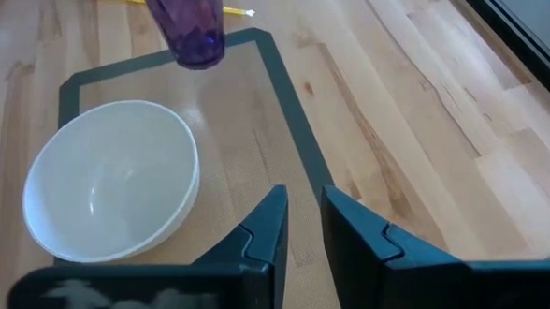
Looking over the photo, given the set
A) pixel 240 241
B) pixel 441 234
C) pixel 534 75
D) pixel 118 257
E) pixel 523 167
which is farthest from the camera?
pixel 534 75

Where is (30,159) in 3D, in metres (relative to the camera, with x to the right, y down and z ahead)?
(-0.288, 0.006, 0.361)

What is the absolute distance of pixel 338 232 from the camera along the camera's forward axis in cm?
8.7

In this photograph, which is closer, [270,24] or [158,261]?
[158,261]

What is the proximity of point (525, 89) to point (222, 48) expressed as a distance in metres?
0.370

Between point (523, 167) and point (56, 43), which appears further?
point (56, 43)

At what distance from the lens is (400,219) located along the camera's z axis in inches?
11.98

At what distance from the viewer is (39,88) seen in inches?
16.12

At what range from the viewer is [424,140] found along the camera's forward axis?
1.120ft

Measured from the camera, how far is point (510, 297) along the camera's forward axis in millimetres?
35

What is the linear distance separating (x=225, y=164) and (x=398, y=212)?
7.49 inches

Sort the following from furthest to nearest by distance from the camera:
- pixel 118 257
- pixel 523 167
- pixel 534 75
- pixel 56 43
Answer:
1. pixel 56 43
2. pixel 534 75
3. pixel 523 167
4. pixel 118 257

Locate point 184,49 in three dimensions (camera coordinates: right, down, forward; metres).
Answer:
(-0.094, -0.110, 0.318)

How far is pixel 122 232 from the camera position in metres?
0.301

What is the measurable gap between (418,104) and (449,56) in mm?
93

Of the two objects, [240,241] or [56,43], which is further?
[56,43]

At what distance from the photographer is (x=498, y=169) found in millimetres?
320

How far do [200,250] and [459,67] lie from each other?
15.09 inches

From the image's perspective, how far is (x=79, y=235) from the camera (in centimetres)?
27.4

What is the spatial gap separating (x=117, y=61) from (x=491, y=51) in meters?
0.509

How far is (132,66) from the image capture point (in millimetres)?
418

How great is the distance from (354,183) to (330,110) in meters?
0.096

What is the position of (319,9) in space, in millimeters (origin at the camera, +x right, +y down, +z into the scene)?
(66, -215, 446)
